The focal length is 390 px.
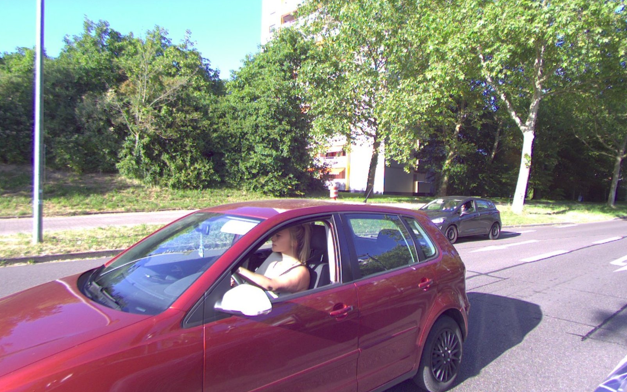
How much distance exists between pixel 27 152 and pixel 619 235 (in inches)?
1005

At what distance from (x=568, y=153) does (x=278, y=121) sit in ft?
151

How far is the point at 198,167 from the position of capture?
2061 cm

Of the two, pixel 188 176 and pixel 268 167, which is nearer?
pixel 188 176

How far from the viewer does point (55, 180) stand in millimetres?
16980

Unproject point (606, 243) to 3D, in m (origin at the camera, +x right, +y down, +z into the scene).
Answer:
(9.38, 1.45, 12.73)

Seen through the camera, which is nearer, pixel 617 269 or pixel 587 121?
pixel 617 269

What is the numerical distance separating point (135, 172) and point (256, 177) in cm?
643

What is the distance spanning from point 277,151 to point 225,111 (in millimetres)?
3846

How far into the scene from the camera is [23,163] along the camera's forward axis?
57.6 feet

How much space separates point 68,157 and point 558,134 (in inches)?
2078

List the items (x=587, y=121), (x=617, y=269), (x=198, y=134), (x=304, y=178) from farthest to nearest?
1. (x=587, y=121)
2. (x=304, y=178)
3. (x=198, y=134)
4. (x=617, y=269)

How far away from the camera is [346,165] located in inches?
1903

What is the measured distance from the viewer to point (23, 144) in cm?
1771

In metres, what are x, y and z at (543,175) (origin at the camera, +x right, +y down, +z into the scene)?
(25.10, -2.18, 43.16)

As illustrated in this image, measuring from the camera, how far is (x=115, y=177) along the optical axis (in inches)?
727

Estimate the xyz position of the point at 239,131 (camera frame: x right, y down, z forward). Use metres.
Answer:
(-4.23, -3.55, 22.02)

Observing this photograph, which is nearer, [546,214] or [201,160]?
[201,160]

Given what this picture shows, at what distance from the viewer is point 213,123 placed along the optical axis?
71.7 ft

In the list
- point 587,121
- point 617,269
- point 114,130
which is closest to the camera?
point 617,269

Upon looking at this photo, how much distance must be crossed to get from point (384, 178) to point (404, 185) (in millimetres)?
4353

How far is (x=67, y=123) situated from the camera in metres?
18.9

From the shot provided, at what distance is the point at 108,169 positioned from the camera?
1908 centimetres
